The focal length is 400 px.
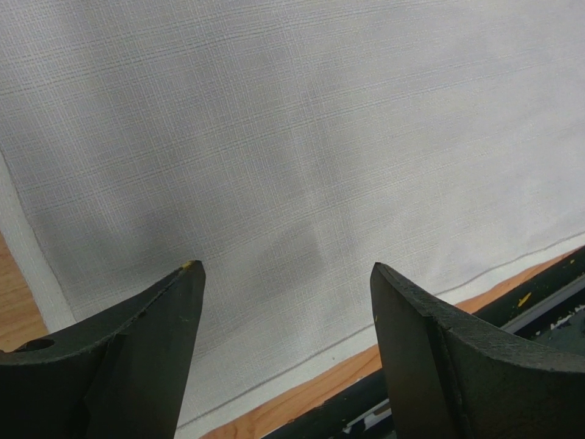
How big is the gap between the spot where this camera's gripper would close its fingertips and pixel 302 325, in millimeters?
43

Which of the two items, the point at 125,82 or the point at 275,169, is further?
the point at 275,169

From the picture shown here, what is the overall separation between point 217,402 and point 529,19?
0.241 meters

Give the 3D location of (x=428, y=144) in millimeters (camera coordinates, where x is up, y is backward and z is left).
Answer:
(36, -191, -65)

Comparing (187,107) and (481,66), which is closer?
(187,107)

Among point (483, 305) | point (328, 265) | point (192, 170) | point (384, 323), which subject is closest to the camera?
point (384, 323)

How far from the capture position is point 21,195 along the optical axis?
130mm

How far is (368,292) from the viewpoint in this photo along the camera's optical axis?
0.629ft

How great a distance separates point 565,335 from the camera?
0.259 metres

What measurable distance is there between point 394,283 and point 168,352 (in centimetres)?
6.8

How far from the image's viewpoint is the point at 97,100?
13.4 cm

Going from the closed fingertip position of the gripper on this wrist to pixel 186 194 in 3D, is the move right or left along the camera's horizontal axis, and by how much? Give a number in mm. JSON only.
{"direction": "left", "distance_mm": 38}

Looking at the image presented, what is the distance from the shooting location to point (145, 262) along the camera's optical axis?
14.9 cm

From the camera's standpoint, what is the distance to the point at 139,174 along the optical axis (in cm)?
14.3

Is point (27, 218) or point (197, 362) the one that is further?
point (197, 362)

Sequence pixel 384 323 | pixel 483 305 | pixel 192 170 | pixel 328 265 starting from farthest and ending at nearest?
pixel 483 305
pixel 328 265
pixel 192 170
pixel 384 323

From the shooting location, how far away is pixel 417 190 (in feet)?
0.632

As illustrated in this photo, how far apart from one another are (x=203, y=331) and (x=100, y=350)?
9.6 centimetres

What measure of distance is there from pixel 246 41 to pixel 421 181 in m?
0.103

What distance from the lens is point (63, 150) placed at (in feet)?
0.434

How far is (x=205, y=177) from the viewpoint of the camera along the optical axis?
0.152m

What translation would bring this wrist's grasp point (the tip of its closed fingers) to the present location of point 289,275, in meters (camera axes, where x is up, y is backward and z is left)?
(-0.004, -0.025, -0.001)

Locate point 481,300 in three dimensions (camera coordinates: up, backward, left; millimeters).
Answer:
(-46, -224, -107)

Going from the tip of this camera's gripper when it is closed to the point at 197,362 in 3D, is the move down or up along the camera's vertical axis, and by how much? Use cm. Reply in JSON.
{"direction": "down", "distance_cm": 3.9}

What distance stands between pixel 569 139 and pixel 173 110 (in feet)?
0.728

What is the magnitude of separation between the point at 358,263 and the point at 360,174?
1.64 inches

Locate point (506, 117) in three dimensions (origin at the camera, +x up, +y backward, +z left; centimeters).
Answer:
(5.3, -20.8, -11.2)
